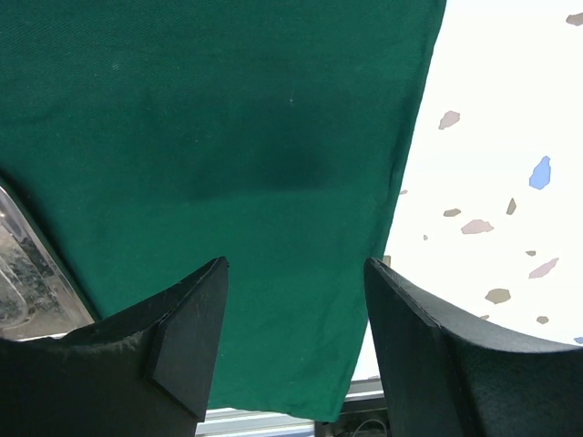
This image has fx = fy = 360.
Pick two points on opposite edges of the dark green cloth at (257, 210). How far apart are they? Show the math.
Actual size ≈ 18.7 cm
Opposite edges: (31, 210), (393, 210)
Size in pixels = 393 − 31 = 362 px
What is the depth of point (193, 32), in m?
0.139
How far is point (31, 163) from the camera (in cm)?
16.2
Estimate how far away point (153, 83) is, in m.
0.148
